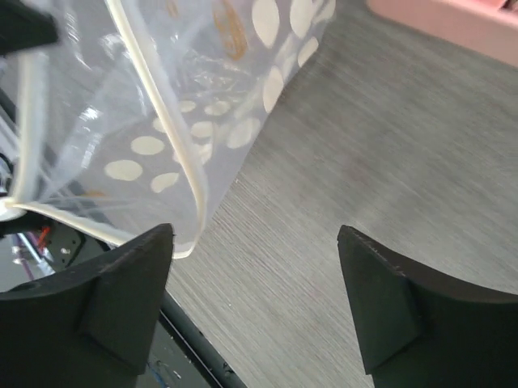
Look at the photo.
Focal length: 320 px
- the pink divided tray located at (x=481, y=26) lateral offset from jaws: 5.7 in to the right
